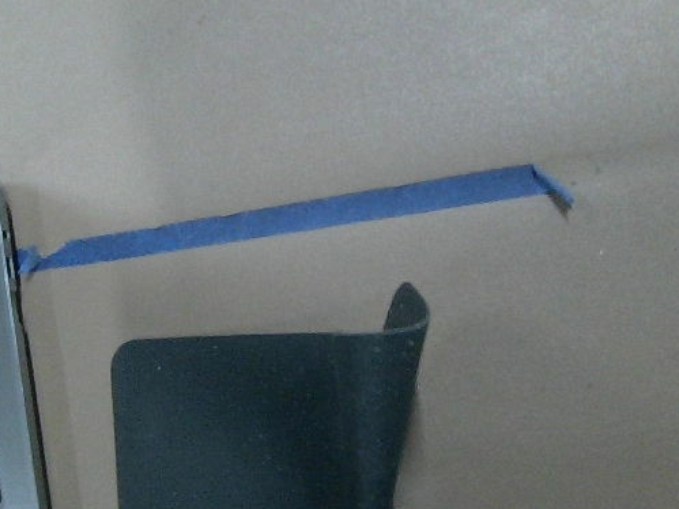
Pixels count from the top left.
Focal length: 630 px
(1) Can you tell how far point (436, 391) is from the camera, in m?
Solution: 0.201 m
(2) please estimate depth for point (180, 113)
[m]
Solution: 0.224 m
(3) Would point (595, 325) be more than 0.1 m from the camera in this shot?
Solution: yep
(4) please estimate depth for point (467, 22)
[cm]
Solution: 20.5 cm
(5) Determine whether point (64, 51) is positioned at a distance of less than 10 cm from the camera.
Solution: nope
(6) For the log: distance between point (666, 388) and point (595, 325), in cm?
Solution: 2.6 cm
